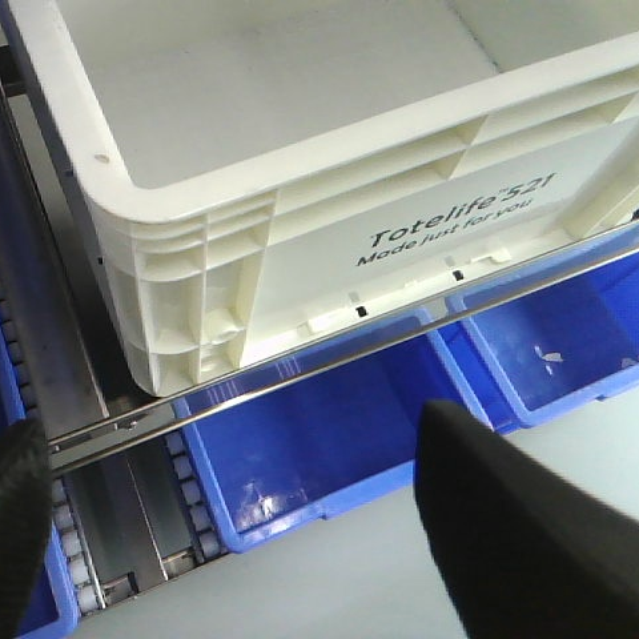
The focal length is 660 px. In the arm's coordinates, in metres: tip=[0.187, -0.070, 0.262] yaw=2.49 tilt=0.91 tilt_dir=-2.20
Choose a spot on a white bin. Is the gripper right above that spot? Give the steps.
White bin: pixel (292, 165)
Where the gripper would land: (223, 605)
Gap right in the image ≈ 0.023 m
Gap up in the image ≈ 0.120 m
Image right, in the arm's axes = (cos(yaw), sin(yaw)) = (cos(2.49), sin(2.49)) = (-0.795, 0.606)
Image up, in the arm's axes = (-sin(yaw), cos(yaw)) = (-0.606, -0.795)
Move = gap right * image right + gap up * image up = 0.023 * (-0.795, 0.606) + 0.120 * (-0.606, -0.795) = (-0.091, -0.081) m
Target = tip + move = (0.187, -0.070) + (-0.091, -0.081) = (0.096, -0.151) m
Length of the move = sqrt((-0.091)^2 + (-0.081)^2) = 0.122 m
Lined up (within 0.02 m)? 0.122 >= 0.02, so no
